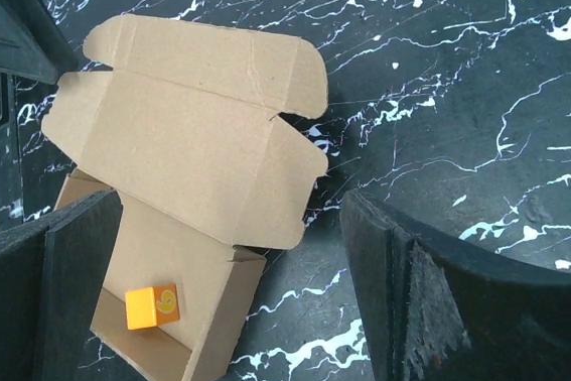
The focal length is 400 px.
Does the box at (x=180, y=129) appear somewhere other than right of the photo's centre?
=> yes
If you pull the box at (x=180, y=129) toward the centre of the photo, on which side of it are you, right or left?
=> right
